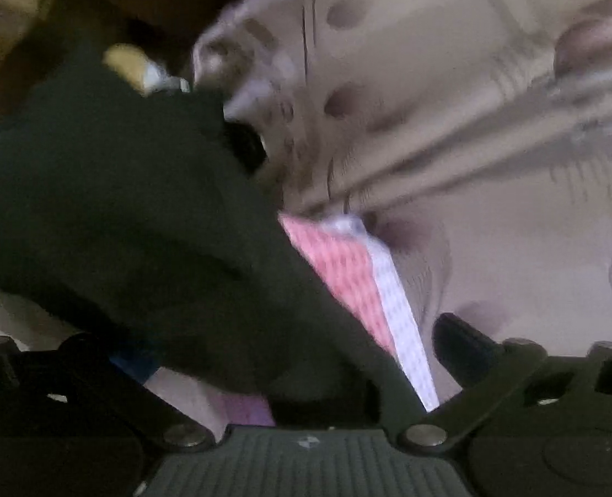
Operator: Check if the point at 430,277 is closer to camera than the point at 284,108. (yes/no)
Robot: Yes.
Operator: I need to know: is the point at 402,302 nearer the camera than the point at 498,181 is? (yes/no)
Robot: No.
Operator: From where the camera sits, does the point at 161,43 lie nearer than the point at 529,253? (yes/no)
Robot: No.
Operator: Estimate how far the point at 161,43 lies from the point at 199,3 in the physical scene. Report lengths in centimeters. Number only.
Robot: 10.8
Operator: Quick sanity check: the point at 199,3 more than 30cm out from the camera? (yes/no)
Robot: Yes.
